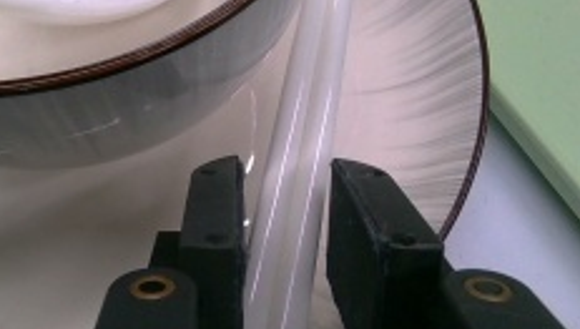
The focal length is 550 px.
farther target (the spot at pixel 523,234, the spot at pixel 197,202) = spot at pixel 523,234
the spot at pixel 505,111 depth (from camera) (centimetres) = 17
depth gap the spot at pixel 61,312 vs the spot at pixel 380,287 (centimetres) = 5
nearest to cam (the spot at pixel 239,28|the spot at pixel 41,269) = spot at pixel 239,28
